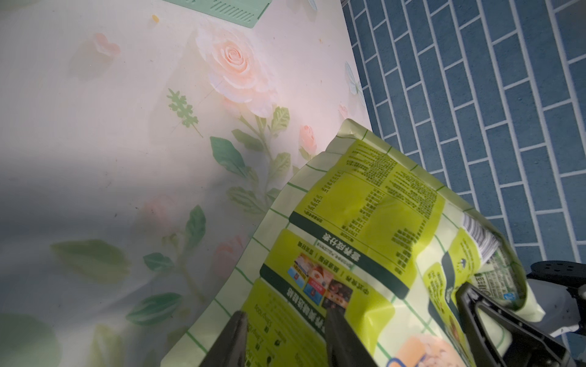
### does the camera sit more than 6 centimetres from point <85, 323>
Yes or no?
yes

### does the camera sit more than 20 centimetres from point <244, 84>
Yes or no?
yes

### does the camera sit more than 47 centimetres from point <158, 56>
Yes or no?
no

### does the camera sit more than 30 centimetres from point <508, 187>
Yes or no?
yes

### does the camera sit more than 10 centimetres from point <294, 132>
Yes or no?
yes

### does the camera sit more than 50 centimetres from point <167, 41>
Yes or no?
no

### How far is point <522, 183> away from point <167, 41>? (Unit: centimeters) Tell me briefly.
About 68.0 centimetres.

